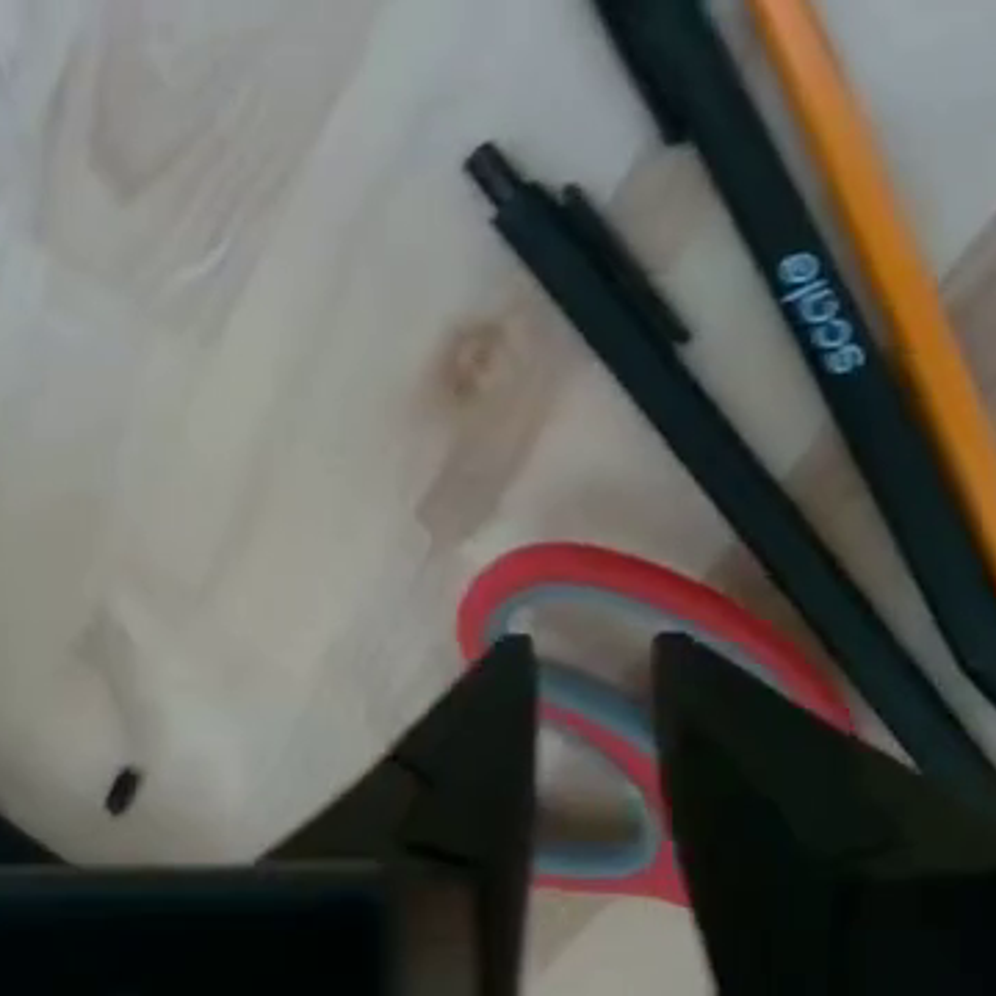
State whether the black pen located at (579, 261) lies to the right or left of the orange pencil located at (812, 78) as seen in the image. Left
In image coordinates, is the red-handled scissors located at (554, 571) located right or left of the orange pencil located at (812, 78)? Left
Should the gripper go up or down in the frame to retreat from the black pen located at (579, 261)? Down
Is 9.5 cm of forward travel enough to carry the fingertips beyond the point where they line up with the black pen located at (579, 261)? Yep
